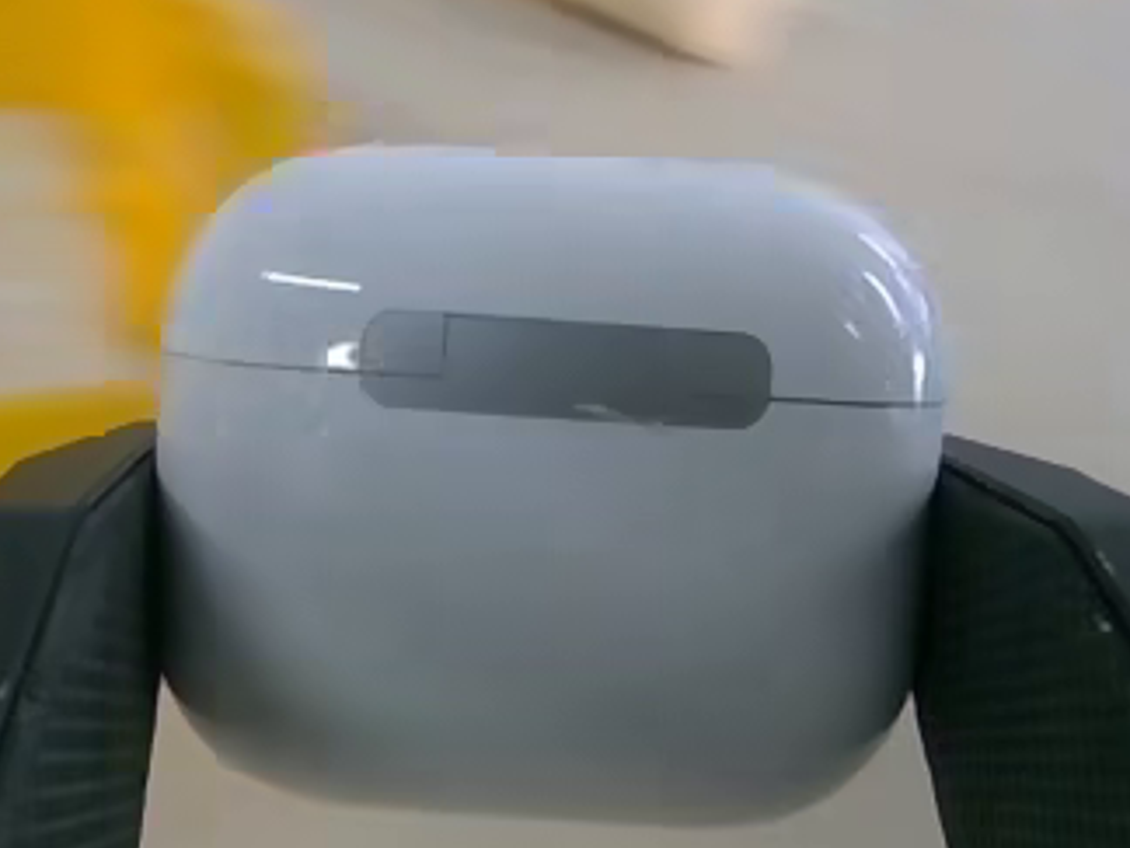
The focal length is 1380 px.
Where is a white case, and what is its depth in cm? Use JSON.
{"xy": [552, 479], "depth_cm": 8.6}
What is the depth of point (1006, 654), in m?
0.081
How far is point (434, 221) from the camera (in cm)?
8.6
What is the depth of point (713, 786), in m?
0.088
